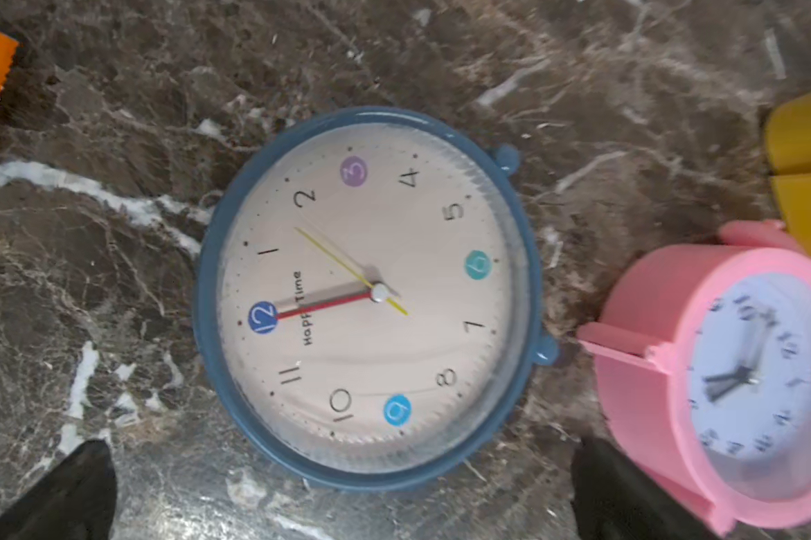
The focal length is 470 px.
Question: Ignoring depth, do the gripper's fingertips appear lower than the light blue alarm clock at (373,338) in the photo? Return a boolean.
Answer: true

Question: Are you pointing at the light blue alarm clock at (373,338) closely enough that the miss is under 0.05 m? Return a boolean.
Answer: true

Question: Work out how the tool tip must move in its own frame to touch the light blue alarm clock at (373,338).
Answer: 0.011 m to the right, then 0.028 m down, then 0.066 m forward

